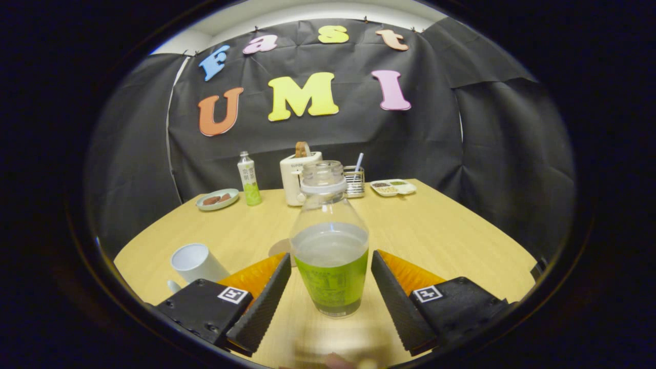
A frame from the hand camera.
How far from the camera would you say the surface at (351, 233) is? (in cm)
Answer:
11cm.
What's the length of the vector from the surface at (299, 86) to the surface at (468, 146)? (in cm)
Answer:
100cm.
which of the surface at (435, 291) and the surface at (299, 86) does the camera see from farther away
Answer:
The surface at (299, 86).
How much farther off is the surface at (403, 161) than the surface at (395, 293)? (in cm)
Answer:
69cm.
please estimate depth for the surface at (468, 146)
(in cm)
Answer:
67cm.
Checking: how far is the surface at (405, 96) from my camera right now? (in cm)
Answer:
67cm.
